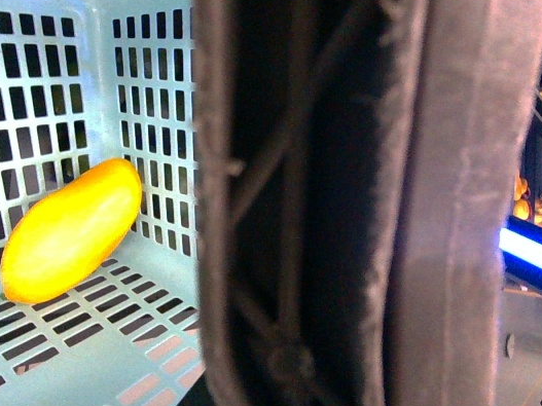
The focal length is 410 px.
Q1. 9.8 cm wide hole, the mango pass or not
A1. yes

